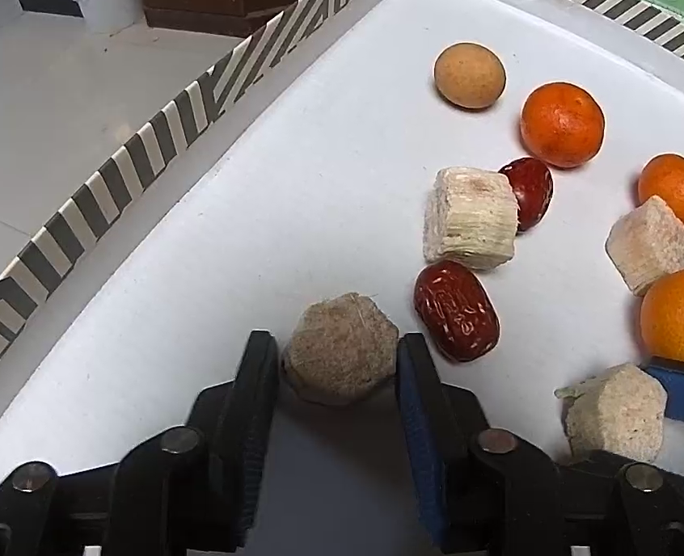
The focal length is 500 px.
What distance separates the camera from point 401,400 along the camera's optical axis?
11.3cm

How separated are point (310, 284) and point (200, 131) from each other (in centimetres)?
5.7

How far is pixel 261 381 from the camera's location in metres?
0.102

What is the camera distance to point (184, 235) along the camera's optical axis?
0.147 metres

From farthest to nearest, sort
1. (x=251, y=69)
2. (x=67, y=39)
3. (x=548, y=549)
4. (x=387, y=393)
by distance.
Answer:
(x=67, y=39)
(x=251, y=69)
(x=387, y=393)
(x=548, y=549)

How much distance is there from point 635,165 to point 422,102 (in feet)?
0.313

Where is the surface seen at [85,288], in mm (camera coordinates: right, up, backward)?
(-72, -4, -127)

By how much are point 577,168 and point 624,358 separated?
0.256 feet

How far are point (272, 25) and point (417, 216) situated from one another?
80mm

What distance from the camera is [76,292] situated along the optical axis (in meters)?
0.124

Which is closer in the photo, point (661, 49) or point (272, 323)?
point (272, 323)

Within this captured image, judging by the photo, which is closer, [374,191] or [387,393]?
[387,393]

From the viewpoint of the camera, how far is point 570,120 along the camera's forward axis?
0.507 ft

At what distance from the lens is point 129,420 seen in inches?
4.73

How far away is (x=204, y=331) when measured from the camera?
134 mm

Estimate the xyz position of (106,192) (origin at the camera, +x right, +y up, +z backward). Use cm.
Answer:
(-6.1, 2.1, -11.7)

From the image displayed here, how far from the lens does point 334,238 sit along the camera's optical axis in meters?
0.152

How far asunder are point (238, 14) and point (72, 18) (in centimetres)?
82.5

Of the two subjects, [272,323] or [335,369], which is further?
[272,323]

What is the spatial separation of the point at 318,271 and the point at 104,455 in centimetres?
8.0

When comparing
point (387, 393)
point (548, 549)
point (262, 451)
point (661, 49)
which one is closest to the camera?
point (548, 549)

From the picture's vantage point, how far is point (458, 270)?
0.431ft

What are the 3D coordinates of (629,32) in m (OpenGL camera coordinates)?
(0.152, 0.124, -0.206)
